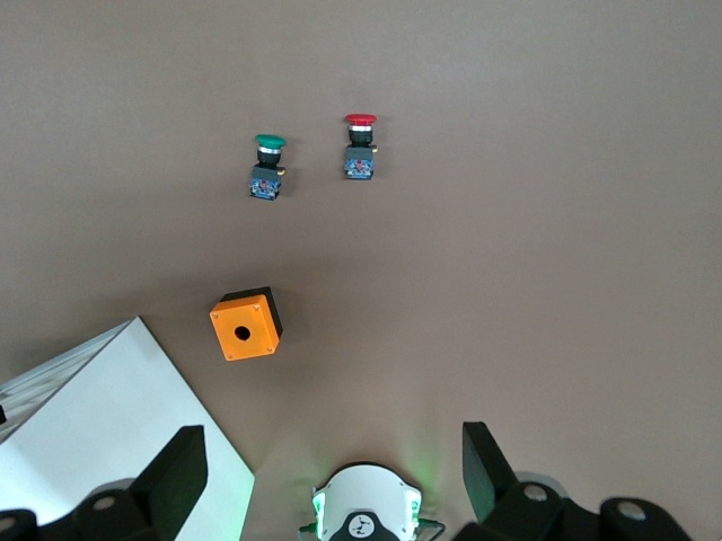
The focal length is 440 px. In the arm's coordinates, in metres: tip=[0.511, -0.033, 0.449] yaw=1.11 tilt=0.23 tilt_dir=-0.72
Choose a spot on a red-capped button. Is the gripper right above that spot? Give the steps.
Red-capped button: at (357, 118)
Where the gripper would land: (371, 204)
Error right in the image ~ -0.017 m
Error up in the image ~ 0.111 m
Image right, in the arm's axes = (cos(yaw), sin(yaw)) = (cos(1.11), sin(1.11)) = (0.445, 0.896)
Image up, in the arm's axes = (-sin(yaw), cos(yaw)) = (-0.896, 0.445)
Move = error right * image right + error up * image up = -0.017 * (0.445, 0.896) + 0.111 * (-0.896, 0.445) = (-0.107, 0.034) m
Target = tip + move = (0.511, -0.033) + (-0.107, 0.034) = (0.404, 0.001) m
Distance to move = sqrt((-0.107)**2 + 0.034**2) = 0.112 m
Lined up (within 0.02 m)? 0.112 >= 0.02, so no
